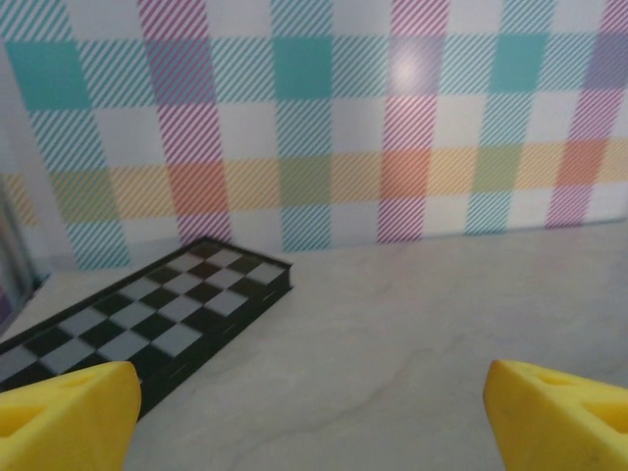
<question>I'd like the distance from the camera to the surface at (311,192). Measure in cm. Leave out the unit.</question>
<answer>65.7</answer>
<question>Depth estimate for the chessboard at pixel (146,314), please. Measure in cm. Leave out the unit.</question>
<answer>46.5</answer>
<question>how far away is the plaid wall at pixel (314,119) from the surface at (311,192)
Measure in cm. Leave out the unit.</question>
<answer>12.2</answer>
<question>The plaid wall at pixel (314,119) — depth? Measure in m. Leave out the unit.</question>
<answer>0.605</answer>
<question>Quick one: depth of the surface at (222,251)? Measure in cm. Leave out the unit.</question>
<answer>60.2</answer>
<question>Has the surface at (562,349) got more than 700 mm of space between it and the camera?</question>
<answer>nope</answer>
